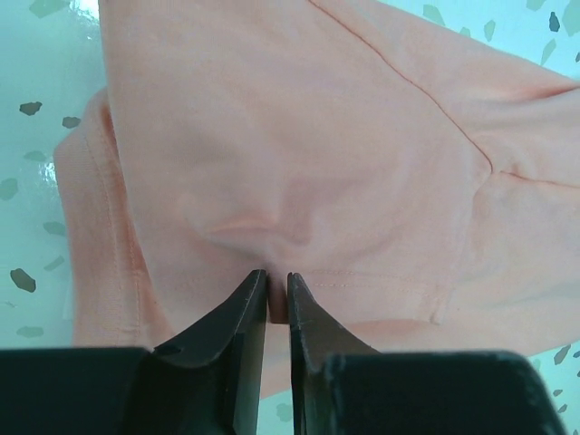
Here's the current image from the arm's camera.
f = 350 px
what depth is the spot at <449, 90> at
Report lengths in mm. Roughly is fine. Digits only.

196

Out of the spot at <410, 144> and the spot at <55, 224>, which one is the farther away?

spot at <410, 144>

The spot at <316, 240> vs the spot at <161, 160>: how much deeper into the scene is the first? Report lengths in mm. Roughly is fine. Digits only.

38

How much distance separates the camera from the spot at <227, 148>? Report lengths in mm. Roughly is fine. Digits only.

178

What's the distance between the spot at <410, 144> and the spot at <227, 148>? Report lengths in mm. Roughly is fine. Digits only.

103

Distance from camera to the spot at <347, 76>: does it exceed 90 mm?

yes

